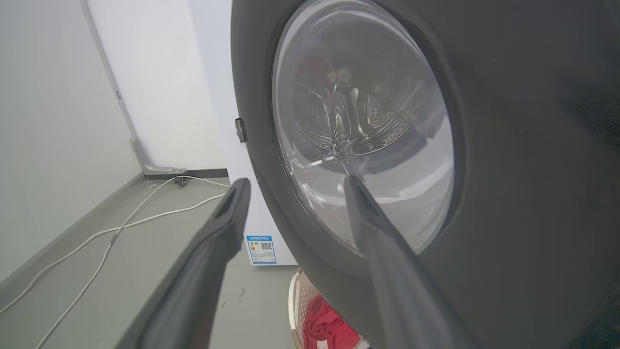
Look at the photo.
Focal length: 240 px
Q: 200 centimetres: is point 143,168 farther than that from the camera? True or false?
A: false
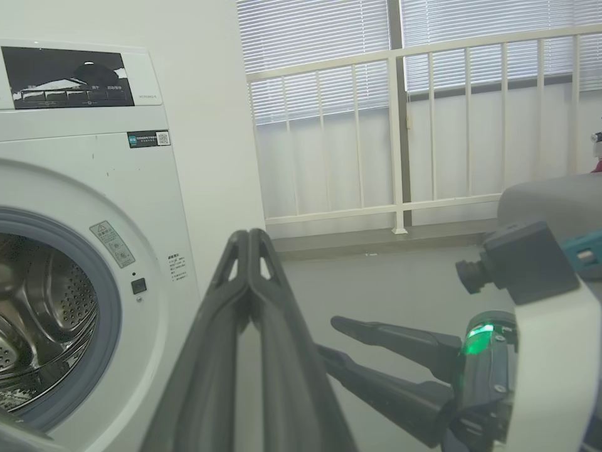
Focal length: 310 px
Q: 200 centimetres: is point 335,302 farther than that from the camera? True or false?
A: false
